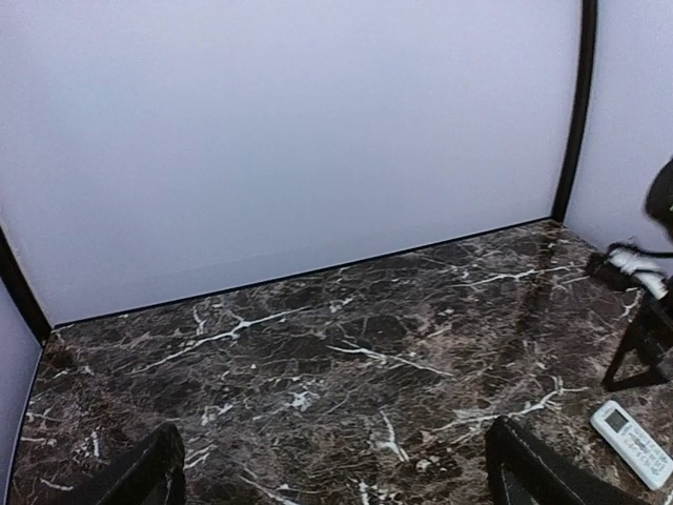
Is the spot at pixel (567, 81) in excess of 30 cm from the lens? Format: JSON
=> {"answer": true}
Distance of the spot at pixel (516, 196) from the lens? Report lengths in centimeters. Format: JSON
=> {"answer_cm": 74.4}
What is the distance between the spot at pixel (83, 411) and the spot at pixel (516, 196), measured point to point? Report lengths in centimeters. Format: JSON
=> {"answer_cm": 91.1}
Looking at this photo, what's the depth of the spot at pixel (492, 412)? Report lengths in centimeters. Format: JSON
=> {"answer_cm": 36.7}
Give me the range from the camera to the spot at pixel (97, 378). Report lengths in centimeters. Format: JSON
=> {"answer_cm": 42.0}
